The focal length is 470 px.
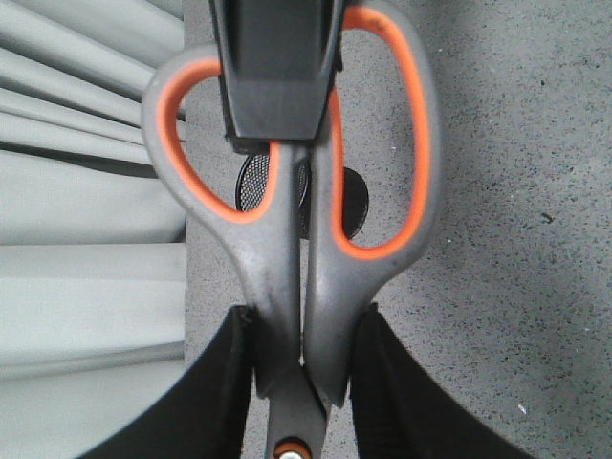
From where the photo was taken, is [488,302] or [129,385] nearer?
[488,302]

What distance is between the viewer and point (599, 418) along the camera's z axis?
0.302m

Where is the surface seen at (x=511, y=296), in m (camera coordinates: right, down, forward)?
(0.151, 0.064, 0.351)

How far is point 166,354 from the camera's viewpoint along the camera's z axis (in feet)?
2.013

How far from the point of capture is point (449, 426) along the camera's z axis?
0.069 meters

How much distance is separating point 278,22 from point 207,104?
1.905 ft

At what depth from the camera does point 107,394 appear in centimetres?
51.0

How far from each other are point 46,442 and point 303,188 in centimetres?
45.0

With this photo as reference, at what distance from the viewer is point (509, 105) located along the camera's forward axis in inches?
15.10

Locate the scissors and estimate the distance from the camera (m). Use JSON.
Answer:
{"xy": [253, 185], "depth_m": 0.433}

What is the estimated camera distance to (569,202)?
340mm

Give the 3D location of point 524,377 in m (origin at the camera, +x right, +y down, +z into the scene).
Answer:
(0.153, 0.117, 0.334)

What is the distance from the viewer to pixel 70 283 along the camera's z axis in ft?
1.628

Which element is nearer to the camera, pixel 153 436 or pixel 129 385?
pixel 153 436

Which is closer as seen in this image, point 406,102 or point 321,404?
point 321,404

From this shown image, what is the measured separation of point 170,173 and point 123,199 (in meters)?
0.540

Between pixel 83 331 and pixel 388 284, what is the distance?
329 mm

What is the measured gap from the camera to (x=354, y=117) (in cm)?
48.1
